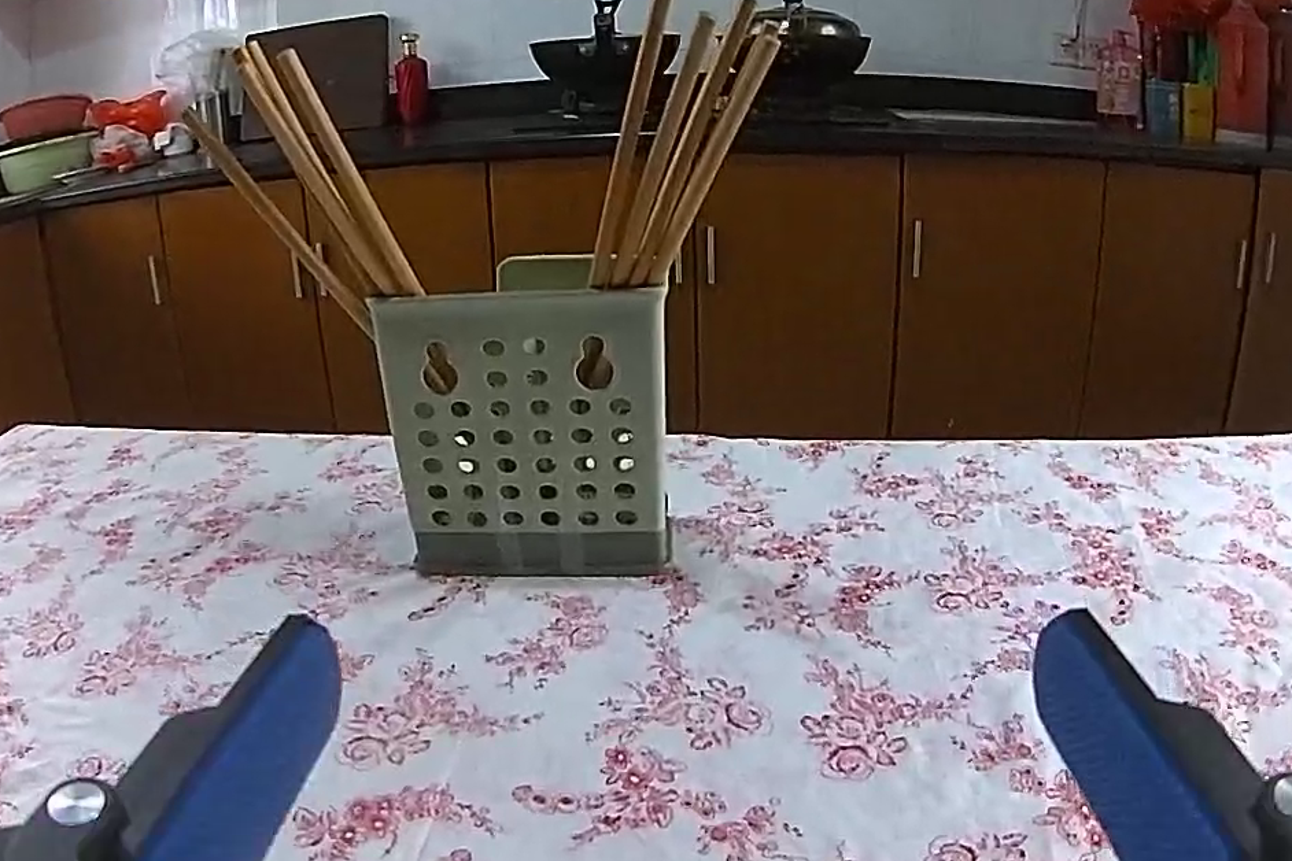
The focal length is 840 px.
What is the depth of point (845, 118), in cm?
154.6
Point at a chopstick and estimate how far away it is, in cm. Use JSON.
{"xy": [605, 236], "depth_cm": 33.5}
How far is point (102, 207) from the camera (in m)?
1.46
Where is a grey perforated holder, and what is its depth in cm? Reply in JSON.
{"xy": [528, 391], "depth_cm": 35.9}
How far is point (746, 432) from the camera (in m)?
1.62
